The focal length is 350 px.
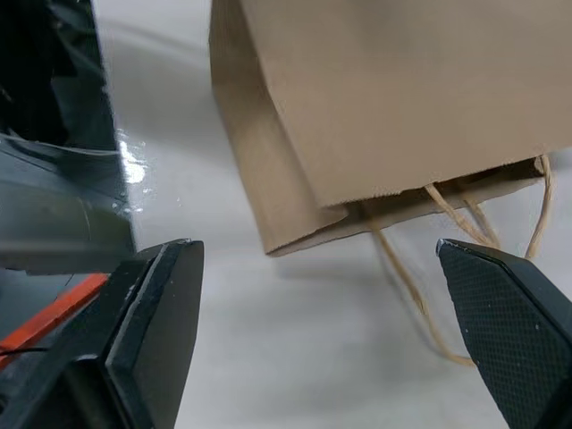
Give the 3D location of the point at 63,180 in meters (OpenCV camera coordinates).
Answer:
(-0.616, -0.099, 0.963)

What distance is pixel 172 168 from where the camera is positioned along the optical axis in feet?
0.685

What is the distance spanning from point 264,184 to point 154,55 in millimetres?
133

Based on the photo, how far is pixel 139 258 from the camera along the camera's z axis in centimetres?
7.7

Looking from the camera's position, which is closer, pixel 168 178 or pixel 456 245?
pixel 456 245

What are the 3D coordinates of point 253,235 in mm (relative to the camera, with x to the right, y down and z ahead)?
(-18, 11, 193)

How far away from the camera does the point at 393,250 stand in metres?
0.197

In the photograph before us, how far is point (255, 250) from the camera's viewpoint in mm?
189

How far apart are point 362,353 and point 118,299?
13.2 cm

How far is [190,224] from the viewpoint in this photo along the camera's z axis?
0.193 metres

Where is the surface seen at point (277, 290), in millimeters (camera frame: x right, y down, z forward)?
(-4, 38, 178)

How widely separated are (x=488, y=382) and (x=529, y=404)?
1.3cm

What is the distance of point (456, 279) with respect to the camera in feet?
0.312

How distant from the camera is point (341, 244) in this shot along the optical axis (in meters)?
0.195

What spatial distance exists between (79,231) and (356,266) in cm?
34.9

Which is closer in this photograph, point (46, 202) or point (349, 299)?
point (349, 299)

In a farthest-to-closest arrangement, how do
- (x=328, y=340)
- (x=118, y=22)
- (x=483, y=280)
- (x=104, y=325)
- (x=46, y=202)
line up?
(x=46, y=202), (x=118, y=22), (x=328, y=340), (x=483, y=280), (x=104, y=325)

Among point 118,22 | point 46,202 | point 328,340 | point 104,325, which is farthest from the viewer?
point 46,202

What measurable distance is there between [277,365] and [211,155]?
4.95 inches

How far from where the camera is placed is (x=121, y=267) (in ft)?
0.237

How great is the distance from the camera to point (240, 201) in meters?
0.203

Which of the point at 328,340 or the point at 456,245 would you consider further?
the point at 328,340

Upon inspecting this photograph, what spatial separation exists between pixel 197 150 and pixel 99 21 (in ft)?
0.464
